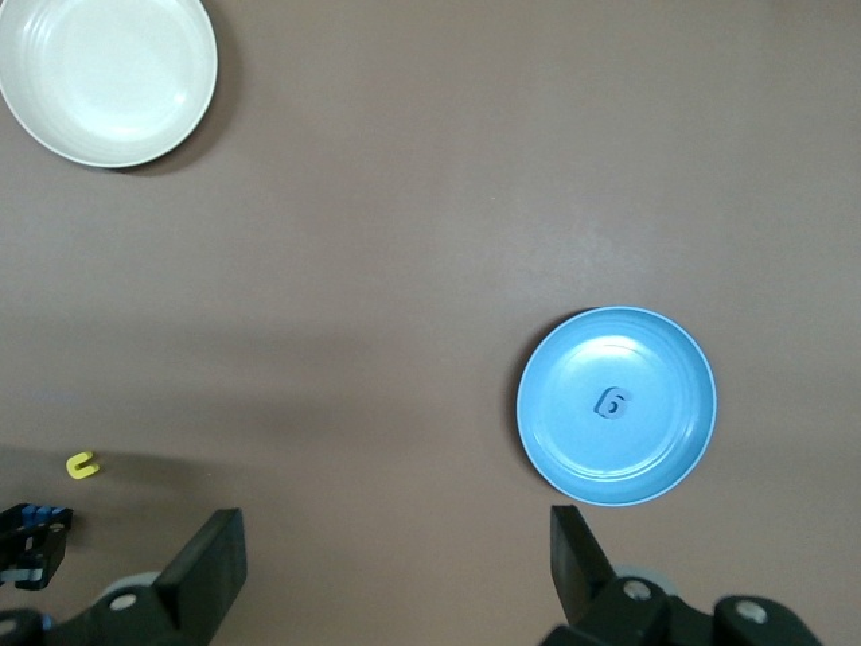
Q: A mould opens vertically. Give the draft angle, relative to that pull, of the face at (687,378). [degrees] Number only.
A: 66
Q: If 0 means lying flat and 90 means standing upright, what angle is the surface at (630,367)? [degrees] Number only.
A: 0
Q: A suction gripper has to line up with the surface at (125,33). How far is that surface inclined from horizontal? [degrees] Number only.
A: 2
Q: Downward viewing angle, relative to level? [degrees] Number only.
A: 87
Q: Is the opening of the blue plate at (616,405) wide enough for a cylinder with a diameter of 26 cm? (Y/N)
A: N
